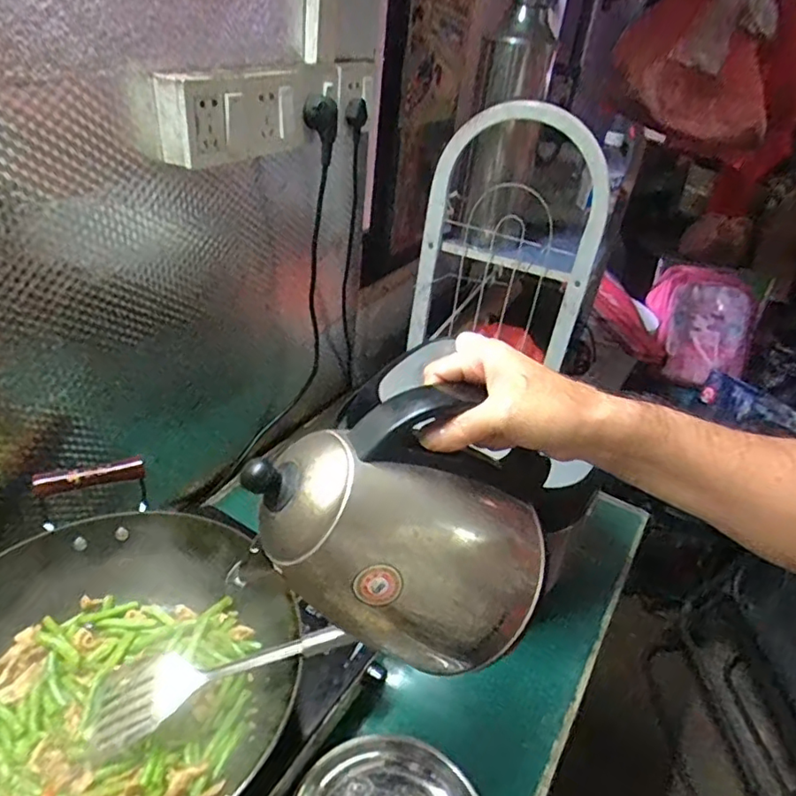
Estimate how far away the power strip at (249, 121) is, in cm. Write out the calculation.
Edges: (156, 119), (372, 104)
Physical size ≈ 26.8 cm
Apparent size = √((372 - 156)² + (119 - 104)²) = 217 px
Focal length ≈ 590 px
Distance from the camera = focal length × physical size / apparent size = 590 × 26.8 / 217 = 72.9 cm
